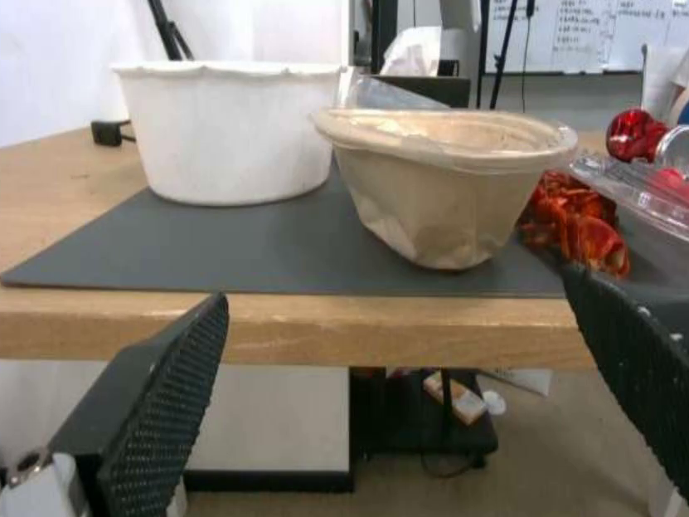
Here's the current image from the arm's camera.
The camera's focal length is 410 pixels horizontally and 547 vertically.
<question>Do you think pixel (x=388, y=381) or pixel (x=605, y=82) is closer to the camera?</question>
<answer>pixel (x=388, y=381)</answer>
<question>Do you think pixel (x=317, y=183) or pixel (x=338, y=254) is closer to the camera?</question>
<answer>pixel (x=338, y=254)</answer>
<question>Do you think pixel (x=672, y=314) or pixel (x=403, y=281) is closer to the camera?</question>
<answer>pixel (x=672, y=314)</answer>
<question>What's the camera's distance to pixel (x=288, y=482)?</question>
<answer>110.4 cm</answer>
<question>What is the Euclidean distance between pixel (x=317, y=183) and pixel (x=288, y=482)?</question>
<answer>86.7 cm</answer>
